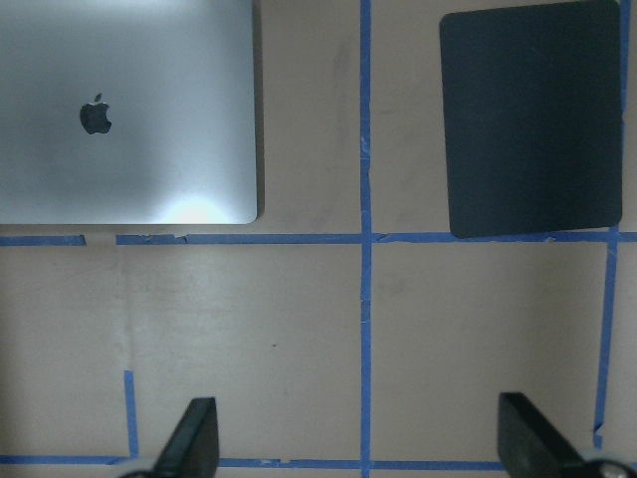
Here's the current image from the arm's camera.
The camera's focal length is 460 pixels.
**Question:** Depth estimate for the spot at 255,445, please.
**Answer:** Maybe 488 mm.

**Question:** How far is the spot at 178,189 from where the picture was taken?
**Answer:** Its depth is about 450 mm.

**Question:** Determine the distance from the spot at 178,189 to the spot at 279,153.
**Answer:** Estimated: 104 mm.

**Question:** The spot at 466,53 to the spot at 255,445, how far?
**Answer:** That's roughly 444 mm.

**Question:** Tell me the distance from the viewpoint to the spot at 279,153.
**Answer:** 449 mm or so.

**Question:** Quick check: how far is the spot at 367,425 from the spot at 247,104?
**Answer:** The distance is about 345 mm.

